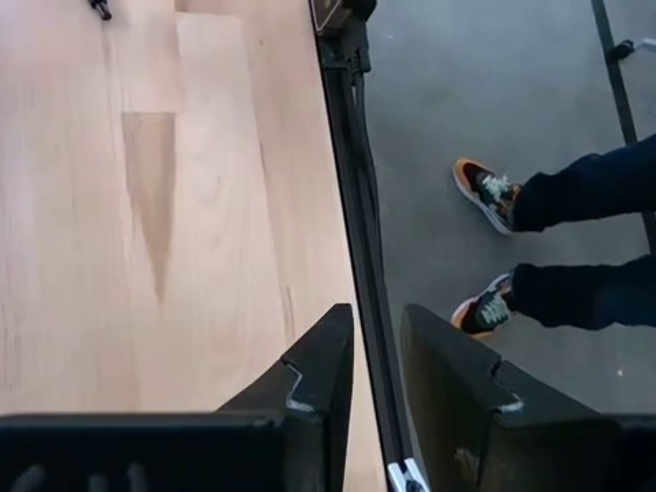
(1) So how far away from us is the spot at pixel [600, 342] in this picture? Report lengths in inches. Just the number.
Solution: 51.7
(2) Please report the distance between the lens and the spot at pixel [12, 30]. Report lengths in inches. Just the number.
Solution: 10.3
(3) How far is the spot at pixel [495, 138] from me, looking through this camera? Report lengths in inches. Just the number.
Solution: 54.2
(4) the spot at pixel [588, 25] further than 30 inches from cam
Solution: Yes.
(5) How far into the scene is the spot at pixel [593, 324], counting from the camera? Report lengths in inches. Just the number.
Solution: 35.2
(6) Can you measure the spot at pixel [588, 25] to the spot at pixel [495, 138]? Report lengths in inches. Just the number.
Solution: 27.3
